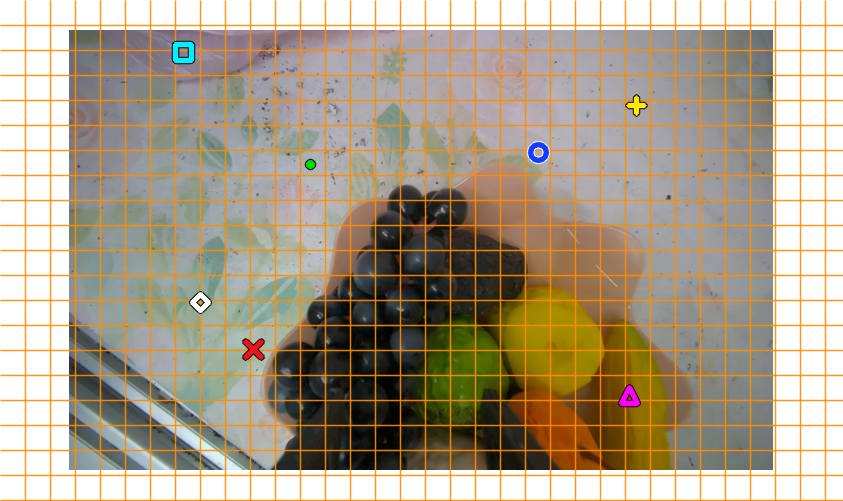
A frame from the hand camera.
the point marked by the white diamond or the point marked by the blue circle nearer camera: the point marked by the white diamond
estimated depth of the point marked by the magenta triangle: 14.9 centimeters
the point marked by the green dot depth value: 20.9 centimeters
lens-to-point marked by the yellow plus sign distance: 25.1 centimeters
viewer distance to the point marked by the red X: 19.3 centimeters
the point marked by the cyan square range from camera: 20.5 centimeters
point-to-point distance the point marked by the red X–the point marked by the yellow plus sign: 41.5 centimeters
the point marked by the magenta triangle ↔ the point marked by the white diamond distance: 30.3 centimeters
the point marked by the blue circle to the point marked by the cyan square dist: 31.8 centimeters
